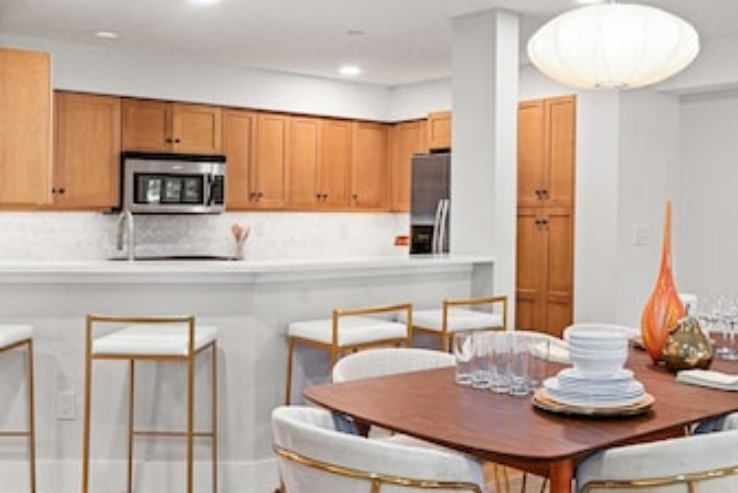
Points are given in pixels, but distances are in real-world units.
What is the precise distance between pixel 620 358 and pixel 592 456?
0.41 metres

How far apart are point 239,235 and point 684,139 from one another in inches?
138

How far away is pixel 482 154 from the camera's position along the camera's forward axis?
4.95m

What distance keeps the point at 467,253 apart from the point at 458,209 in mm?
274

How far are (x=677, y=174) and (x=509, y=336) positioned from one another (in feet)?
11.6

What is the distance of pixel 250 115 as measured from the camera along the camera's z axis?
280 inches

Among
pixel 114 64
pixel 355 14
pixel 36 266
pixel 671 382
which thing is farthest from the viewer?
pixel 114 64

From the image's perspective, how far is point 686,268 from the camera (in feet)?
19.7

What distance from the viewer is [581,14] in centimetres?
298

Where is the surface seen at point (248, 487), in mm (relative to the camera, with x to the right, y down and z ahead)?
(-530, 1077, 4166)

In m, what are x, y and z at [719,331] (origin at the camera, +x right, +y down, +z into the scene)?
(1.48, 0.36, 3.67)

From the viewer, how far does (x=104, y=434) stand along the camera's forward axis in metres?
4.22

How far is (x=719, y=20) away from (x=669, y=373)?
2695 mm

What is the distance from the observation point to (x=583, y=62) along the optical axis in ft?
9.88

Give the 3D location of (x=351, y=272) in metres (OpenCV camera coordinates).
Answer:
(-0.08, 0.13, 4.47)

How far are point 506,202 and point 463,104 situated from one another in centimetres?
63

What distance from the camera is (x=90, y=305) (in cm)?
419

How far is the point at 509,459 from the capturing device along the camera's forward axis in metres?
2.09

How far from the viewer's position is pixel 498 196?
4910 mm

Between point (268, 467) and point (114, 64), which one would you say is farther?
point (114, 64)

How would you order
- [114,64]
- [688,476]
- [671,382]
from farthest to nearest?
[114,64] → [671,382] → [688,476]

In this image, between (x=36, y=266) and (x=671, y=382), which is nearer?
(x=671, y=382)

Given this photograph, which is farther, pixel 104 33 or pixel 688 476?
pixel 104 33
